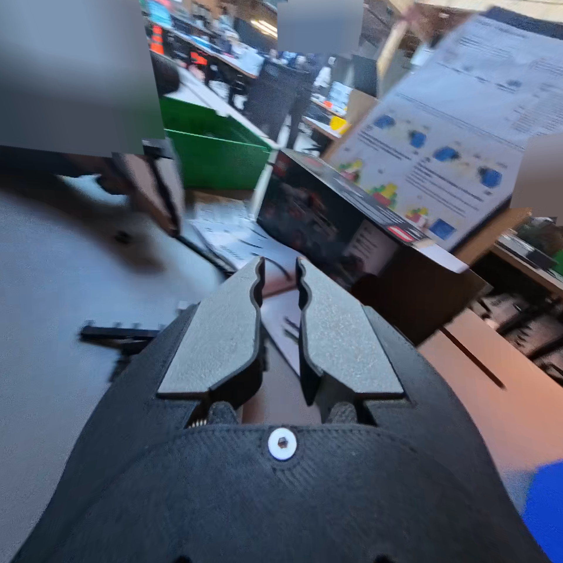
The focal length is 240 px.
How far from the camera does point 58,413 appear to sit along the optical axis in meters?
0.174

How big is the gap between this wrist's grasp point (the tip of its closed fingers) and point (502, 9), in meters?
0.674

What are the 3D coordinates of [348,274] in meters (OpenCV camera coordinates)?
(0.096, -0.010, 0.339)

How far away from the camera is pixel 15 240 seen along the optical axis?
0.260 metres

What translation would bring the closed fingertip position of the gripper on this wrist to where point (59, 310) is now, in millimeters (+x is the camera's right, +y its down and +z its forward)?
(-210, 42, 71)

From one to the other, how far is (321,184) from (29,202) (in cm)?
38.6

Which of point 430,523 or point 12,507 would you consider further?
point 12,507

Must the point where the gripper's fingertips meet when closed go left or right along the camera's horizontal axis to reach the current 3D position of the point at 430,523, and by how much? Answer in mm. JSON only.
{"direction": "right", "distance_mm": 26}

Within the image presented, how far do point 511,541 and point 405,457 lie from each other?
1.9cm

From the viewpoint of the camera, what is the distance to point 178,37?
400.0 centimetres

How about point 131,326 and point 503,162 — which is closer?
point 131,326

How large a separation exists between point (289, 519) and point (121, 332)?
0.231 meters

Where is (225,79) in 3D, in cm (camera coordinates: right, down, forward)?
(-94.6, -339.0, 396.0)

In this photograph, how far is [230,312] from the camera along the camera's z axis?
91 millimetres

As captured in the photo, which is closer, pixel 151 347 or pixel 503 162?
pixel 151 347

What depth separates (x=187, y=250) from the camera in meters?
0.345

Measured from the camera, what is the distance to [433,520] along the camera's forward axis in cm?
4.0

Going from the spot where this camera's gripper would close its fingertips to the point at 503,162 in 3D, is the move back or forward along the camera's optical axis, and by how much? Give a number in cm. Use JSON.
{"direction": "forward", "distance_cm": 20.0}

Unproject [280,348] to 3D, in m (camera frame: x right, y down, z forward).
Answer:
(-0.001, 0.079, 0.279)

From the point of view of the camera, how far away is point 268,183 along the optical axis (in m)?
0.420

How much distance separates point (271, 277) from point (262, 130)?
166.8 centimetres

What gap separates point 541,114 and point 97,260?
2.123 ft

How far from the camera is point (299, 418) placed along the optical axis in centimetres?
23.3

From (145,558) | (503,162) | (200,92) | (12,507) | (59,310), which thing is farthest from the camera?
(200,92)

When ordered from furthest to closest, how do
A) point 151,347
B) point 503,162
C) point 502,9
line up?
point 502,9 > point 503,162 > point 151,347

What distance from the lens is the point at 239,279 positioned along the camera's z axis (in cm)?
11.1

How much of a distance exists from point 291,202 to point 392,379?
35.8 cm
